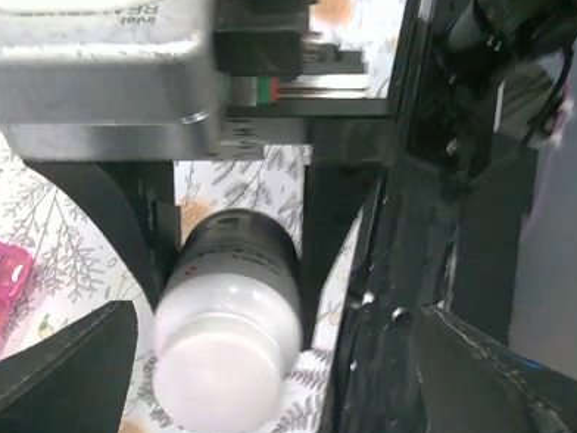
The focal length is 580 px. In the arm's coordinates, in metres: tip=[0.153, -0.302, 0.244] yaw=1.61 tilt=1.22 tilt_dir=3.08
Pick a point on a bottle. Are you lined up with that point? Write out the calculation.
Bottle: at (227, 323)
Spot straight below the gripper: (255, 331)
Error right in the image ≈ -0.008 m
Error up in the image ≈ 0.002 m
Image right, in the arm's axes = (cos(yaw), sin(yaw)) = (cos(1.61), sin(1.61)) = (-0.039, 0.999)
Image up, in the arm's axes = (-sin(yaw), cos(yaw)) = (-0.999, -0.039)
Move = error right * image right + error up * image up = -0.008 * (-0.039, 0.999) + 0.002 * (-0.999, -0.039) = (-0.002, -0.008) m
New position = tip + move = (0.153, -0.302) + (-0.002, -0.008) = (0.151, -0.310) m
Distance to move = sqrt((-0.002)^2 + (-0.008)^2) = 0.008 m
Lined up (within 0.02 m)? 0.008 < 0.02, so yes
